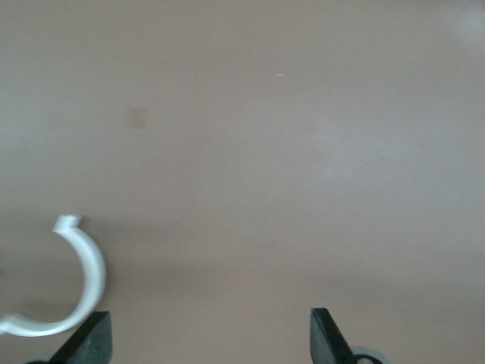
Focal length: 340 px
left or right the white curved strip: Left.
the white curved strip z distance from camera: 18.7 inches.
